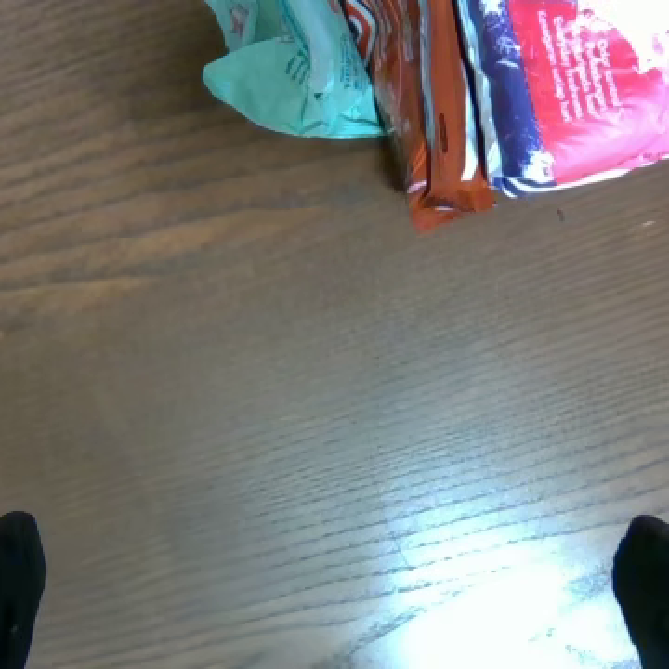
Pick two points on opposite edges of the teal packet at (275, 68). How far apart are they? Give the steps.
Real size ~ 6.4 cm
Opposite edges: (205, 68), (365, 68)
Apparent size = 365 - 205 = 160 px
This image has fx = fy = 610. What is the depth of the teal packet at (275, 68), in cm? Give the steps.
Distance from the camera = focal length * real size / apparent size = 610 * 6.4 / 160 = 24.4 cm
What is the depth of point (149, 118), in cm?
26.8
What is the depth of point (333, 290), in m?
0.269
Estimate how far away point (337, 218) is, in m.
0.267
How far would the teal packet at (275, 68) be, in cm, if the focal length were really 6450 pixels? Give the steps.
Distance from the camera = focal length * real size / apparent size = 6450 * 6.4 / 160 = 258.0 cm
